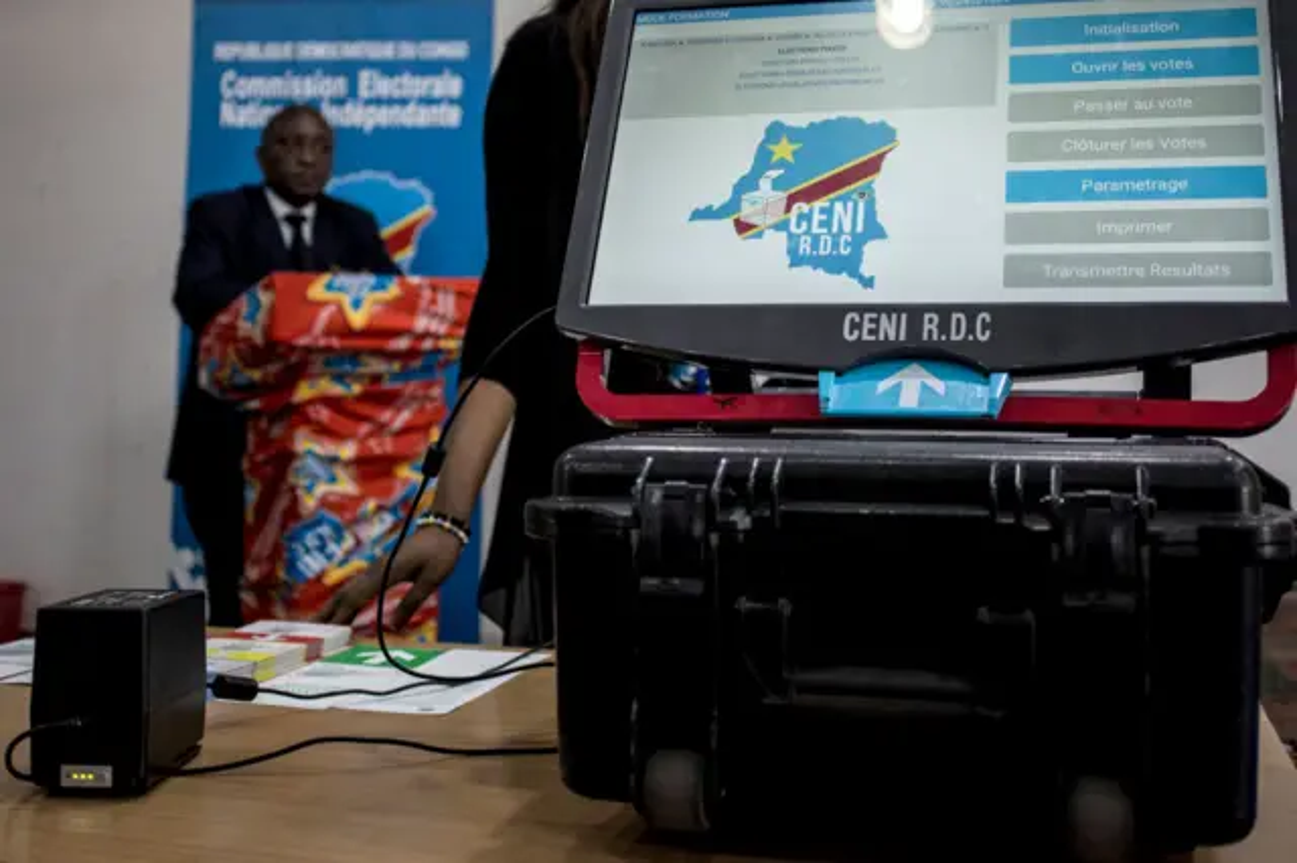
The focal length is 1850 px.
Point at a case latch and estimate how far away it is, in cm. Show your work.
Pixel: (1101, 541)
Edge pixels: (1097, 491), (1107, 602)
Span in the image = √((1107 − 1097)² + (602 − 491)²) = 111 px
True span ≈ 6.5 cm
Distance = focal length × true span / span in the image = 1850 × 6.5 / 111 = 108.3 cm
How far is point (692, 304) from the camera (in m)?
1.269
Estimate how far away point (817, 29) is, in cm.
130.5
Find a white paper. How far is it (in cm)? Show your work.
Pixel: (394, 681)
Edge pixels: (258, 695), (546, 657)
Span in the image = √((546 − 258)² + (695 − 657)²) = 290 px
True span ≈ 24.3 cm
Distance = focal length × true span / span in the image = 1850 × 24.3 / 290 = 155.0 cm
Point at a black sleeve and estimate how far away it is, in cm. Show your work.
Pixel: (513, 223)
Edge pixels: (509, 389), (521, 33)
Span in the image = √((521 − 509)² + (389 − 33)²) = 356 px
True span ≈ 37.6 cm
Distance = focal length × true span / span in the image = 1850 × 37.6 / 356 = 195.4 cm
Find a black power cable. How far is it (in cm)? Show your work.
Pixel: (357, 740)
Edge pixels: (159, 772), (556, 748)
Span in the image = √((556 − 159)² + (772 − 748)²) = 398 px
True span ≈ 28.5 cm
Distance = focal length × true span / span in the image = 1850 × 28.5 / 398 = 132.5 cm
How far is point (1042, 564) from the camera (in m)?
1.089
